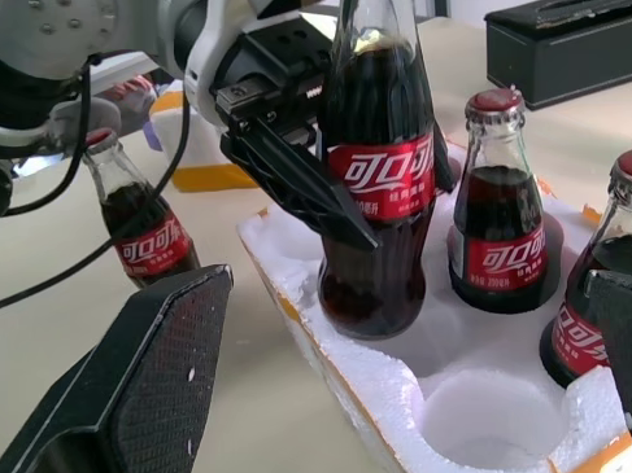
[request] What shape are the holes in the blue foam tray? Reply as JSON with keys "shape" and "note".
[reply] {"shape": "round", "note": "the foam tray is white, not blue"}
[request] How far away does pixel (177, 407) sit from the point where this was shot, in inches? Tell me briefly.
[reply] Around 2.9 in.
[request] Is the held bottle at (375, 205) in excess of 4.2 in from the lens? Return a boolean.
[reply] true
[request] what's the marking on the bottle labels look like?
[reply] white Chinese characters on red
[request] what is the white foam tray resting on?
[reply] a beige tabletop
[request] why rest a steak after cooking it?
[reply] so it keeps its juices
